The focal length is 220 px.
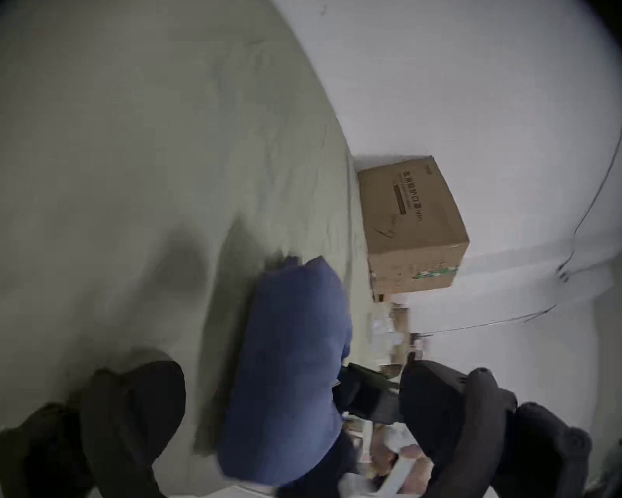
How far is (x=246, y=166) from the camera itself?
0.17 m

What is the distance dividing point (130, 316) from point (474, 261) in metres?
2.67

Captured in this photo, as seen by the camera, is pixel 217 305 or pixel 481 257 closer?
pixel 217 305

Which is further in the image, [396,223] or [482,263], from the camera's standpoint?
[482,263]

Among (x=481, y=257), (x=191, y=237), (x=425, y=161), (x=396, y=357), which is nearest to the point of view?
(x=191, y=237)

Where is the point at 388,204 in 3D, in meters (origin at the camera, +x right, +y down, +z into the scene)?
(0.409, -0.238, 1.106)

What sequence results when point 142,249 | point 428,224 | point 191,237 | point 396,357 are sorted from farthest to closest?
point 396,357
point 428,224
point 191,237
point 142,249

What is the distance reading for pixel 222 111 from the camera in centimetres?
14.9

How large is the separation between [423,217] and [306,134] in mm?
836

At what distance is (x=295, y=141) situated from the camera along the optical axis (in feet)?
0.99

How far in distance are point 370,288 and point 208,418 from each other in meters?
0.92

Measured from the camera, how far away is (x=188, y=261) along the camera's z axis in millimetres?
103

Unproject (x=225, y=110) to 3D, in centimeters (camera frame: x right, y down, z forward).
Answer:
(-6.9, -11.9, 15.4)

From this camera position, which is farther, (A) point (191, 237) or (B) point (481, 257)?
(B) point (481, 257)

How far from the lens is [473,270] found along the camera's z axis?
2.06 m

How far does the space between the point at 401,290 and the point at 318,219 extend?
118.1 centimetres

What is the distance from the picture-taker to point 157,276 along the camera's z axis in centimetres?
8.4

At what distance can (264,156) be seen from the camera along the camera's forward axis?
0.20 metres

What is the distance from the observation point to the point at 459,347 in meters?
2.56

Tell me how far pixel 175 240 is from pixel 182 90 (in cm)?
10.8

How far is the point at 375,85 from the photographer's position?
84.4cm

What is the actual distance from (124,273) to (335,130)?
87.8 cm

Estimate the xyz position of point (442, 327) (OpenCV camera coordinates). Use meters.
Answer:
(1.896, 1.069, 2.668)
